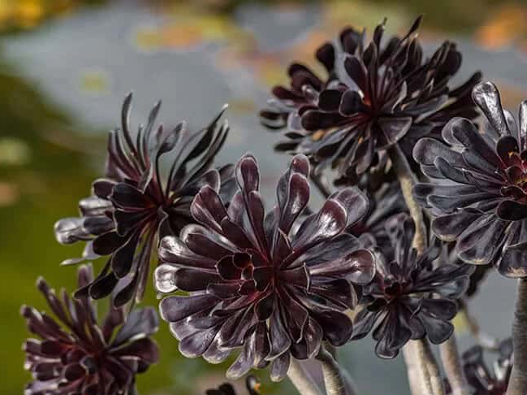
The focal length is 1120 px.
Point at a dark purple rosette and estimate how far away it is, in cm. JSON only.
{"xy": [264, 272], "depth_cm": 76.6}
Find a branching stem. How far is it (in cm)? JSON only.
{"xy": [336, 388], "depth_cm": 84.3}
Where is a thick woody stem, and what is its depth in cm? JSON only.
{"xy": [423, 345], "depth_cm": 89.7}
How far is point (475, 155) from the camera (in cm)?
80.2
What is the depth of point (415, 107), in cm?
88.4
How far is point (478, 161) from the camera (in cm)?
80.0
